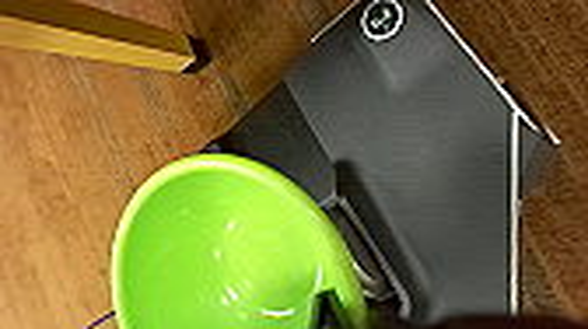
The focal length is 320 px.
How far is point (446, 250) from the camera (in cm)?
38.9
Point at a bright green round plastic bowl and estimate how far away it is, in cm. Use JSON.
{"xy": [229, 250], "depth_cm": 16.5}
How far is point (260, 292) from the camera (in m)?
0.162
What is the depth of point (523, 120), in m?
0.347
